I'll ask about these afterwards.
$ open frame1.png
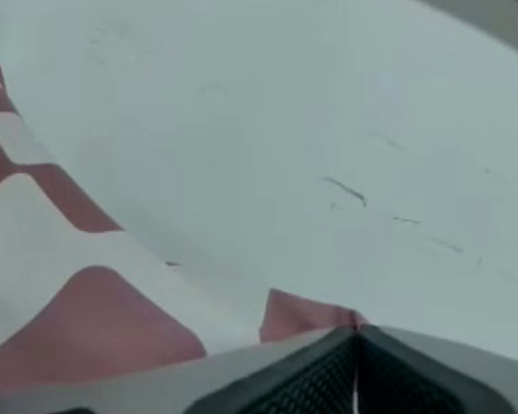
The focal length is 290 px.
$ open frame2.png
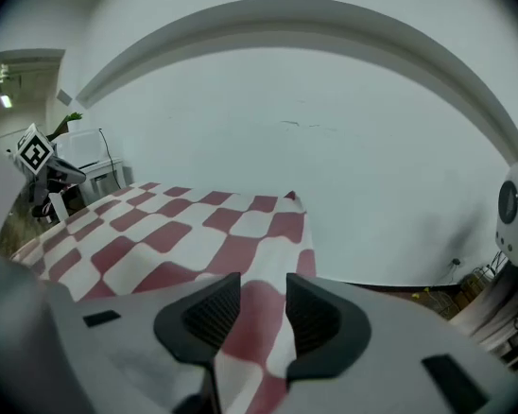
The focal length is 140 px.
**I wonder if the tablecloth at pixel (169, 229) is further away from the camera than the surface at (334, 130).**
no

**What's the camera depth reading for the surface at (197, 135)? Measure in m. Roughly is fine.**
0.67 meters

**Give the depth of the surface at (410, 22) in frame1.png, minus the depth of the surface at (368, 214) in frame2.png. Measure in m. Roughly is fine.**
-0.27 meters

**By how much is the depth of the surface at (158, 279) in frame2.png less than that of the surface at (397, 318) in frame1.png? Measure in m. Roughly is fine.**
0.22 meters

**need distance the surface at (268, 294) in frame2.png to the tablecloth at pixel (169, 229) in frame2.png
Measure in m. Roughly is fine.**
0.22 meters

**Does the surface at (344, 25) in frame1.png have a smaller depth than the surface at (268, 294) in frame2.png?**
no

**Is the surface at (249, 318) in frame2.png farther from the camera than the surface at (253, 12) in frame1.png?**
no

